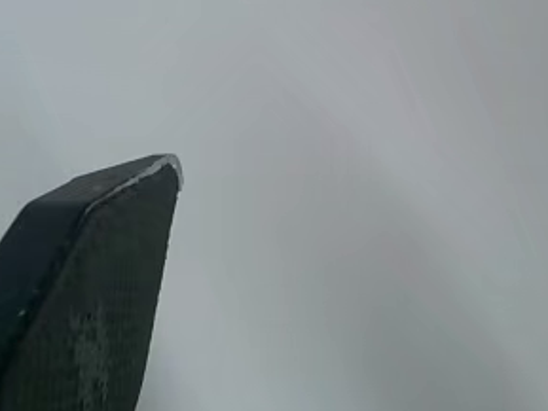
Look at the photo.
Operator: Is the spot at pixel x=425, y=406 more than 4 in from where the picture was taken? Write 1 for yes and 0 for no.
Robot: 1
Operator: I'd like the distance from the camera to the spot at pixel x=410, y=336. [inches]
Robot: 6.4
Operator: Compute the depth of the spot at pixel x=78, y=235 in camera coordinates. [inches]
Robot: 2.9
Operator: Okay, the spot at pixel x=67, y=364 versus the spot at pixel x=313, y=396: which one's closer to the camera?
Robot: spot at pixel x=67, y=364
